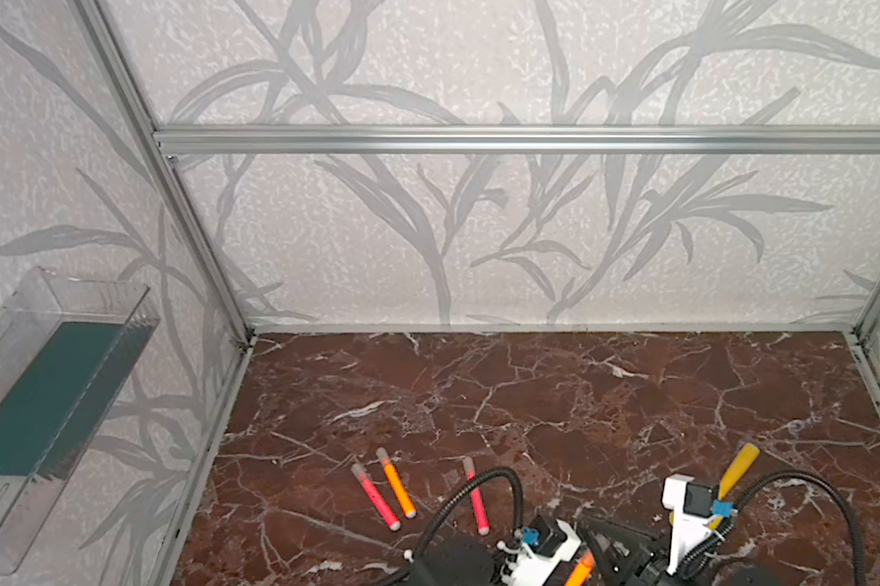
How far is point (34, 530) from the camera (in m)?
0.610
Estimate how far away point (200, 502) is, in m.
1.011
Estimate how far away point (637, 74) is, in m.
0.922
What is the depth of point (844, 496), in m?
1.015
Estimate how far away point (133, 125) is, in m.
0.921
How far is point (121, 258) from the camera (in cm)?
92.9
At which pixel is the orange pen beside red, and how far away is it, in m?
(383, 455), 1.050 m
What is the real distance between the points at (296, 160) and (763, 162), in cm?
72.8
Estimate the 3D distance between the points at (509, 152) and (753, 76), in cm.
36.5
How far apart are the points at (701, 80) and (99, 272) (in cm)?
87.1
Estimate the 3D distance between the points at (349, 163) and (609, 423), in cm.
58.8
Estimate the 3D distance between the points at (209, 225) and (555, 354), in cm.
62.7
